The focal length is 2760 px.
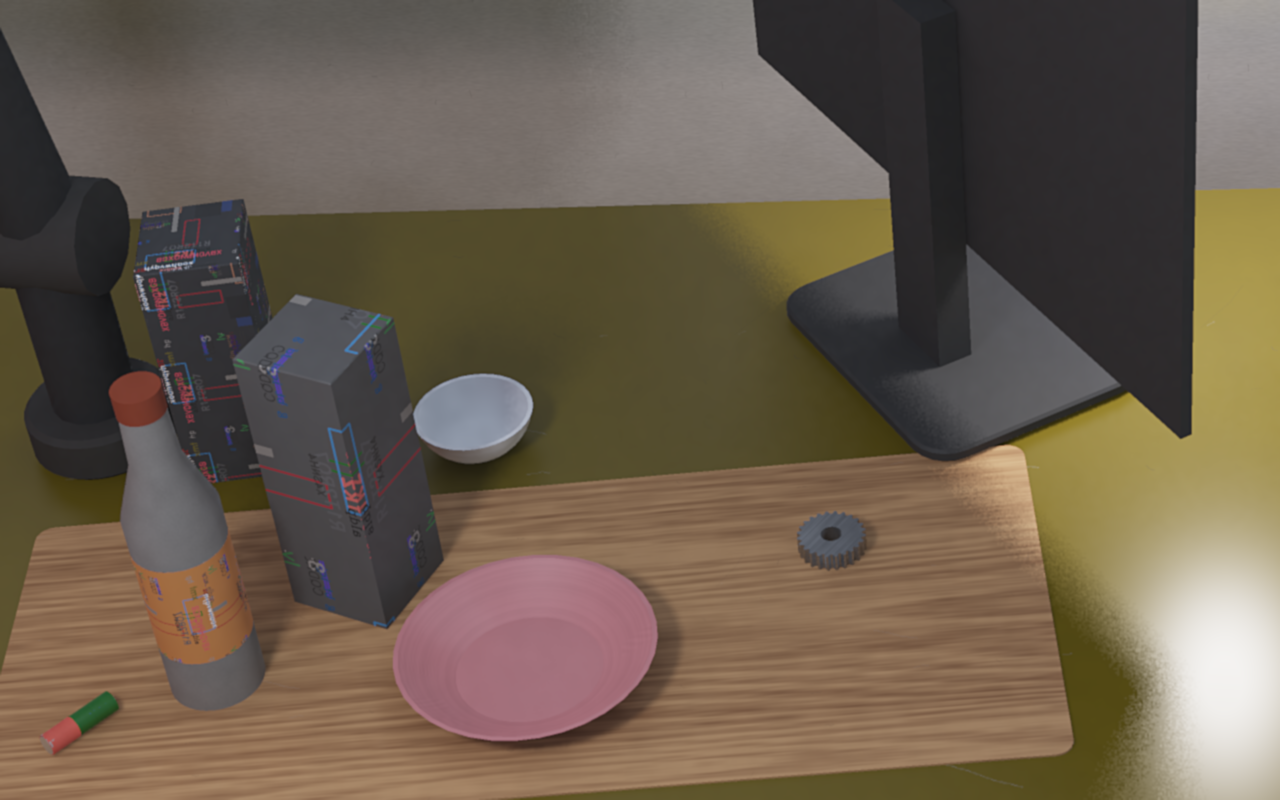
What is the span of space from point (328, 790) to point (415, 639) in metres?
0.116

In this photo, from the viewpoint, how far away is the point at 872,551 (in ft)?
5.726

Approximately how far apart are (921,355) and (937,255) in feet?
0.309

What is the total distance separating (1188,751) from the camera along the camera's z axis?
1584 millimetres

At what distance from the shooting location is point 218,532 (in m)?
1.634

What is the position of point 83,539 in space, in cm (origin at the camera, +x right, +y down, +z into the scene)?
(-37.2, 9.3, 184.2)

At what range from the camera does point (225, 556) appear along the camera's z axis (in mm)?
1646

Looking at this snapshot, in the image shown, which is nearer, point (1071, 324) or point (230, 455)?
point (1071, 324)

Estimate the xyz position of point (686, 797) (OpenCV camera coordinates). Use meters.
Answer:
(0.027, 0.231, 1.600)

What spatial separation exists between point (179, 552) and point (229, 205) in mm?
295

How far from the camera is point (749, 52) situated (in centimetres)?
214.1

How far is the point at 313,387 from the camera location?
1.625 m

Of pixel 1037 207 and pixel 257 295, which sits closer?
pixel 1037 207

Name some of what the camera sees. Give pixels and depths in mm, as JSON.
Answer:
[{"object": "bowl", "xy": [473, 417], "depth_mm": 1891}, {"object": "box", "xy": [340, 458], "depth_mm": 1654}]

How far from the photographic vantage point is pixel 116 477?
1893 millimetres

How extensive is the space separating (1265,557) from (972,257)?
35.9 centimetres

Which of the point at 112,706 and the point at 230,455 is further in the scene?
the point at 230,455

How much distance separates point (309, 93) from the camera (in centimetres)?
221.2
